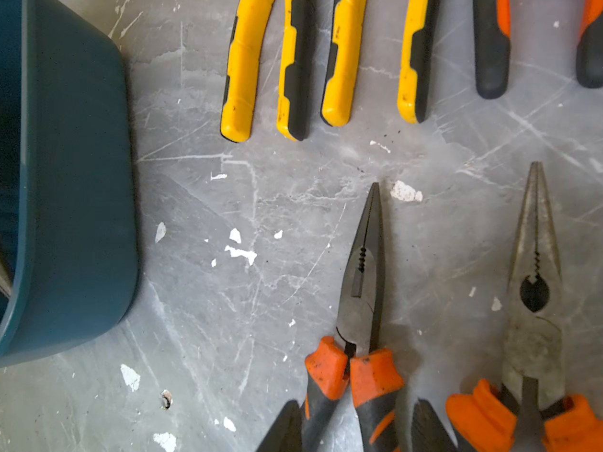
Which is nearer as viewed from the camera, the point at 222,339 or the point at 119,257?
the point at 222,339

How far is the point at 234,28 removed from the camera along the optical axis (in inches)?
7.75

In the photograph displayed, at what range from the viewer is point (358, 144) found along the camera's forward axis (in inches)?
6.26

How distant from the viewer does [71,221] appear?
19.4 cm

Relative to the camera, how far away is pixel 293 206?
17.5cm

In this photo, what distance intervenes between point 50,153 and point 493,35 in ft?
0.72

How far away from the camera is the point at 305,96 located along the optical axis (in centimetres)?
17.1

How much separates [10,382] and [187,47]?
291 mm

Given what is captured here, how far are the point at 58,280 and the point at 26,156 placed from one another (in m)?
0.06

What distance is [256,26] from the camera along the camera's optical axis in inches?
7.80

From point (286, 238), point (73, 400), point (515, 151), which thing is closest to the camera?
point (515, 151)

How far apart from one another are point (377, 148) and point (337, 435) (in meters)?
0.12

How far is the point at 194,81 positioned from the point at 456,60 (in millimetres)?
171

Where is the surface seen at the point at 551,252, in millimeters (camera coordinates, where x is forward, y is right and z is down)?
(94, 82, 8)

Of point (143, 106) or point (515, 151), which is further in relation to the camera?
point (143, 106)

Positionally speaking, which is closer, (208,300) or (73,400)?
(208,300)

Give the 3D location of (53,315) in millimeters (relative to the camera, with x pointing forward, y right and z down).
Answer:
(186, -124, 43)

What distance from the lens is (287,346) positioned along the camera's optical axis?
0.538ft

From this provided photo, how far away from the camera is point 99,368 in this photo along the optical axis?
0.24 meters

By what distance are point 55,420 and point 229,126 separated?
0.788 feet

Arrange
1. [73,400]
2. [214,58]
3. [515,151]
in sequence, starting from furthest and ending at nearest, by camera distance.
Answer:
[73,400] → [214,58] → [515,151]

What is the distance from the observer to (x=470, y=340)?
11.9cm

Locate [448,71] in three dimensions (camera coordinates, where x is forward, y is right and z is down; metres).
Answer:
(0.139, 0.067, -0.065)
